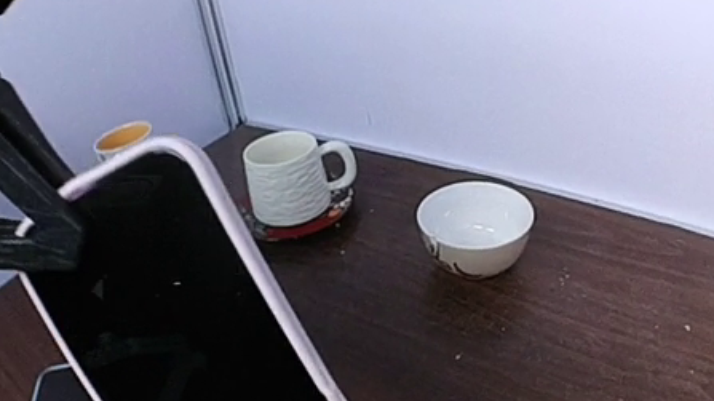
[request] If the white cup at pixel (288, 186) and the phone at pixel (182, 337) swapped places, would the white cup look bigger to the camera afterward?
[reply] yes
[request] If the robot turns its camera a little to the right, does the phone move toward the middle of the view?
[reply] no
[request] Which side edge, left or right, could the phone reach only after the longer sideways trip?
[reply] right
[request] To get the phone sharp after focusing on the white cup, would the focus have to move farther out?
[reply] no
